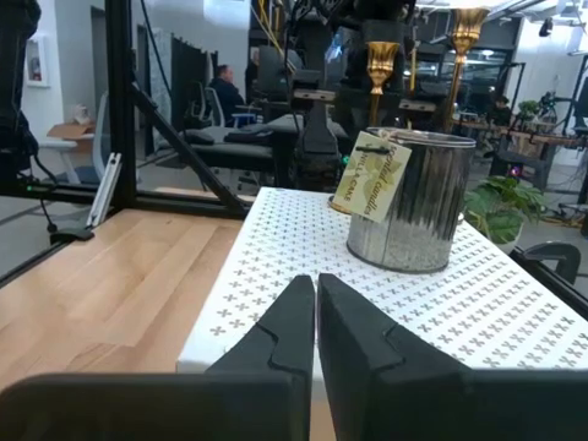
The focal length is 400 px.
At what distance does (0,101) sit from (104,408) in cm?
87.8

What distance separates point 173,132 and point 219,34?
474.4 centimetres

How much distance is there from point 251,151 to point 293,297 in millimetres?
1122

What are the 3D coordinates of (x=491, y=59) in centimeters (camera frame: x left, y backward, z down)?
(-233.1, -473.4, -190.0)

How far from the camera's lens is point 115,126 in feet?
2.355

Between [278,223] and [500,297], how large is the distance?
17.9cm

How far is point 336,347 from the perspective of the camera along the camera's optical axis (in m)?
0.082

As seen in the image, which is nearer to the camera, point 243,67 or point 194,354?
point 194,354

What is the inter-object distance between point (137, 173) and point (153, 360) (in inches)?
19.91

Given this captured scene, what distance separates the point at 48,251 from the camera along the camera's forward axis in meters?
0.562

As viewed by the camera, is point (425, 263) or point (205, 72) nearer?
point (425, 263)

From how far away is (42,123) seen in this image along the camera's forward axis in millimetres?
4697

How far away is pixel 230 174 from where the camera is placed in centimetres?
117.7

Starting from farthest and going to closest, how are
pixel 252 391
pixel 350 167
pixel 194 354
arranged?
pixel 350 167, pixel 194 354, pixel 252 391

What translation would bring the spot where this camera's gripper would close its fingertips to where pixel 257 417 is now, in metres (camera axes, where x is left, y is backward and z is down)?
(0.010, 0.074, -0.002)

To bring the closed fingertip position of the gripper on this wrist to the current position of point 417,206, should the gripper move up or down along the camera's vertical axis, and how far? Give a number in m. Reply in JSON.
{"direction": "up", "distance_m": 0.028}

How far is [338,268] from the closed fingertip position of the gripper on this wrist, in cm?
16.1

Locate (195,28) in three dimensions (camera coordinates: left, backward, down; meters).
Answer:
(1.239, -4.919, -2.404)

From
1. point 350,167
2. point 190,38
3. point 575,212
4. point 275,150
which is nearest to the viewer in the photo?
point 350,167

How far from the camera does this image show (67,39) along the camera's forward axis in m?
4.537

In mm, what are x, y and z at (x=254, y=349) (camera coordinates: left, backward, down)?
(7, -64, 21)

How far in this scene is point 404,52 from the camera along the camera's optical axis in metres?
0.433

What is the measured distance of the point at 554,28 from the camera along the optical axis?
14.528 feet

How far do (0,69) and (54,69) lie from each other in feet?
15.427

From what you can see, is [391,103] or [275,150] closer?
[391,103]

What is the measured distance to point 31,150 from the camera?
2.556 ft

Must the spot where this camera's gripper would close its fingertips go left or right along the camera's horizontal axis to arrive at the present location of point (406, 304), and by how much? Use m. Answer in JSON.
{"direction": "right", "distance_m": 0.058}
